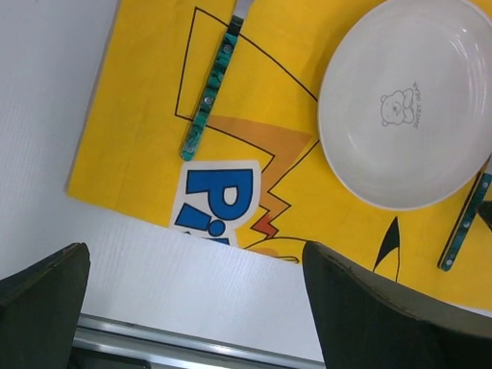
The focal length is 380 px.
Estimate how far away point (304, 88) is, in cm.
35.0
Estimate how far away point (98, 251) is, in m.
0.358
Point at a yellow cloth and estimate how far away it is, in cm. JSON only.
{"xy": [131, 171], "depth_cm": 34.3}
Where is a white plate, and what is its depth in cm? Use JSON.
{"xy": [405, 109], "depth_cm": 36.9}
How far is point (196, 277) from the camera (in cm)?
38.1
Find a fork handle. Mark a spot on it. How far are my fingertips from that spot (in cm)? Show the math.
Where the fingertips would meet: pixel (194, 249), depth ≈ 14.9 cm
Fork handle: pixel (229, 42), depth ≈ 32.3 cm
Ahead = object depth − fingertip depth = 32.3 − 14.9 = 17.4 cm
Right of the fingertips ≈ 3.1 cm
Down from the fingertips ≈ -15.6 cm
Distance = √(ahead² + right² + down²) = √(17.4² + 3.1² + (-15.6)²) = 23.6 cm
